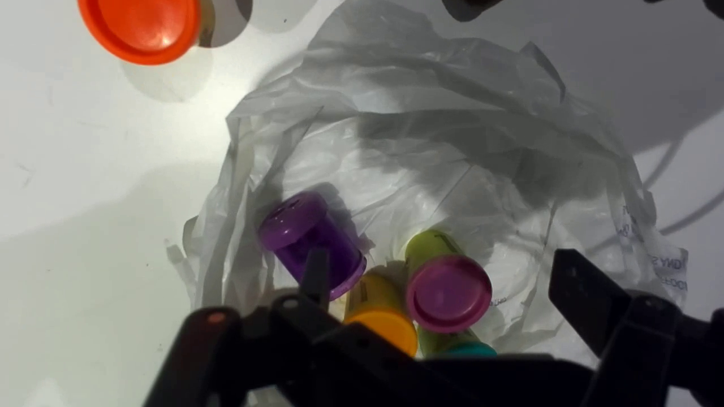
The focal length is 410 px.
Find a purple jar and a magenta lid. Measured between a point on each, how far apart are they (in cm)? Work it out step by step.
Purple jar: at (317, 237), depth ≈ 24.3 cm
Magenta lid: at (449, 294), depth ≈ 24.4 cm
Gap across the image ≈ 8.5 cm
Depth gap = 24.4 - 24.3 = 0.1 cm
Total distance = √(gap across the image² + depth gap²) = √(8.5² + 0.1²) = 8.5 cm
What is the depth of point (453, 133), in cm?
25.3
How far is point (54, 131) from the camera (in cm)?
25.1
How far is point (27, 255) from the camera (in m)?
0.28
